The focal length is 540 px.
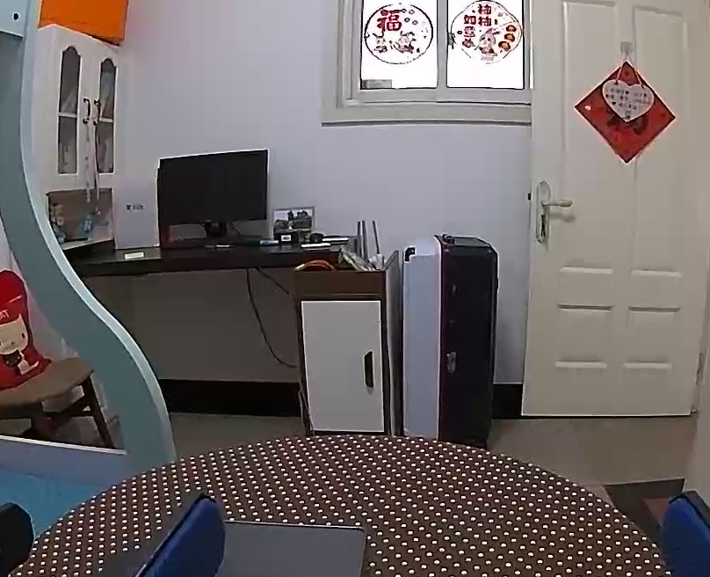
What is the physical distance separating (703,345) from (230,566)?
2373 mm

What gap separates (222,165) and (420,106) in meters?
0.867

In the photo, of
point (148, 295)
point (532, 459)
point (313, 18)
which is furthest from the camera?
point (148, 295)

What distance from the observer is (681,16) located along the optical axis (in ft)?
5.961

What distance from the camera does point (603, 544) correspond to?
384 mm

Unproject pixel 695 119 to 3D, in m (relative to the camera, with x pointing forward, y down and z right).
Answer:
(1.891, -0.763, 1.395)

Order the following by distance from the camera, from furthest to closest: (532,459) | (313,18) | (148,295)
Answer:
(148,295), (313,18), (532,459)

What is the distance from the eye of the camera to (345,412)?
71.49 inches

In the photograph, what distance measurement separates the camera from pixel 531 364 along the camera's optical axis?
220.5cm

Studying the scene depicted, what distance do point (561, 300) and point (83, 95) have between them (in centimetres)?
223.8

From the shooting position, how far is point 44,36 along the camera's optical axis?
5.747 ft

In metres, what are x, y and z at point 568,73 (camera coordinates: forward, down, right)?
(1.972, -0.899, 0.829)

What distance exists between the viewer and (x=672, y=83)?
1884 millimetres

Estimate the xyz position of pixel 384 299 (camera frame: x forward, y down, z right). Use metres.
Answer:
(1.724, 0.035, 0.093)

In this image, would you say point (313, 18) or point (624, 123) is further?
point (313, 18)

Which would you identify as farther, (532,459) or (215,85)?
(215,85)

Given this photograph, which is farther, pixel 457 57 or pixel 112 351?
pixel 457 57

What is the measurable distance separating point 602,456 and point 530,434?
1.069ft

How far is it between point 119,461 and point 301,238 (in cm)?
132.2

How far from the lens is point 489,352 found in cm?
186.6

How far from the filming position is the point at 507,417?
2.279m

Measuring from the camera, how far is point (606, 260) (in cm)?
206.9

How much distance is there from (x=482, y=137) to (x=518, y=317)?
0.784 metres
